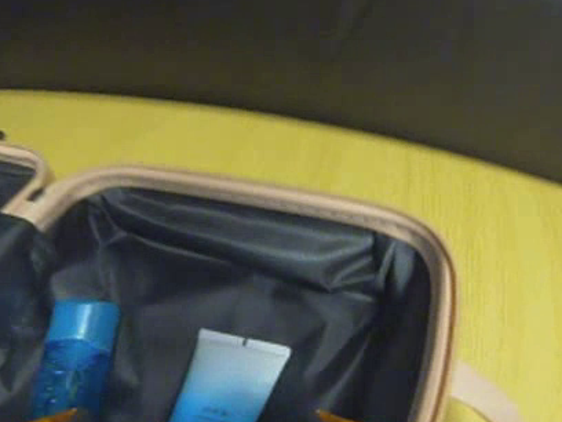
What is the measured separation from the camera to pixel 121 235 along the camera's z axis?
24.4 centimetres

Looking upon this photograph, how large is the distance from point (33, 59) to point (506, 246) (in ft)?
1.44

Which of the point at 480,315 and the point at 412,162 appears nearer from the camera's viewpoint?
the point at 480,315

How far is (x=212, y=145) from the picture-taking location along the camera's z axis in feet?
1.11

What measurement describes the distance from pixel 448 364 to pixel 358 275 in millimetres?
80

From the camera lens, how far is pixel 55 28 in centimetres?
30.2

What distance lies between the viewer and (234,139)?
347 millimetres

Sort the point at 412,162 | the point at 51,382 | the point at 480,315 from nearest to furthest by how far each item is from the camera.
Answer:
the point at 51,382 < the point at 480,315 < the point at 412,162

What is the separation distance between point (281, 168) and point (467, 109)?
0.536 ft

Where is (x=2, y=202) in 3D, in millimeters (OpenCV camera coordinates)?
(-141, -9, 191)

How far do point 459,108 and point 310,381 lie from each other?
259 mm

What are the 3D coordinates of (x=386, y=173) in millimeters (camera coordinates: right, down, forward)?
(84, -35, 341)

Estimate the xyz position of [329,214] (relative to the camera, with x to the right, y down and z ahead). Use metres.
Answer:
(0.025, 0.002, 0.220)

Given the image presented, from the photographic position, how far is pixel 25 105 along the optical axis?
356 millimetres

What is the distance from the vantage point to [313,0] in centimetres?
26.4

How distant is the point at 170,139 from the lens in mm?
339

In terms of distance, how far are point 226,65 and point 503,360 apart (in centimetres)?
31.1

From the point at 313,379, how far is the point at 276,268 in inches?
2.78

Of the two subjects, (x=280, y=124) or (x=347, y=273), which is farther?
(x=280, y=124)

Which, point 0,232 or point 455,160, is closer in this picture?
point 0,232

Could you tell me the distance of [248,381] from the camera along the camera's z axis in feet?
0.66

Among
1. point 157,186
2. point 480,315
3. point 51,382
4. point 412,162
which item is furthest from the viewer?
point 412,162

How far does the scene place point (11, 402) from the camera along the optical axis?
6.58 inches
